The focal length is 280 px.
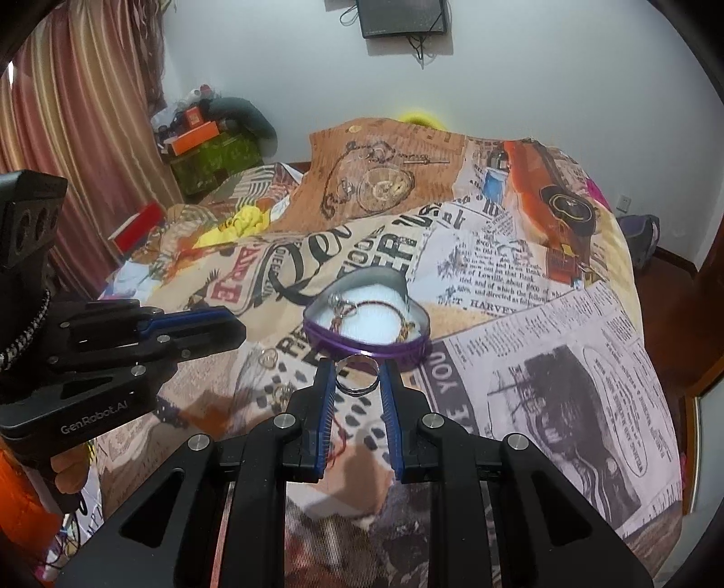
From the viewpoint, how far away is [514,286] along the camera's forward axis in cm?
25.9

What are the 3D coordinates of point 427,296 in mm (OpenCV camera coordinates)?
(75, -2, 273)

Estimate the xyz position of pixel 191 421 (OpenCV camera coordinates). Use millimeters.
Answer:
(-130, 99, 183)

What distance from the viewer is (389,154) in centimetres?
58.4

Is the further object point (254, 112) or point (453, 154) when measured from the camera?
point (254, 112)

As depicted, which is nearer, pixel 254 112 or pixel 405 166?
pixel 405 166

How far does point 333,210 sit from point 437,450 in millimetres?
560

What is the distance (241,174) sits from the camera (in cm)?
108.6

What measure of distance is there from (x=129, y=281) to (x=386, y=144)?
855 millimetres

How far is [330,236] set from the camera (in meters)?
0.38

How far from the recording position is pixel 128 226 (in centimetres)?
89.8

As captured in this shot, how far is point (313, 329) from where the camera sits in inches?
8.70

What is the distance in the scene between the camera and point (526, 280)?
257 millimetres

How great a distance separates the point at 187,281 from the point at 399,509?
1.274ft

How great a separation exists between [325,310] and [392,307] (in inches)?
2.30

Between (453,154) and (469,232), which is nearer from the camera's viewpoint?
(469,232)

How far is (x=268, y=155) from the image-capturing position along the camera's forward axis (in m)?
1.65
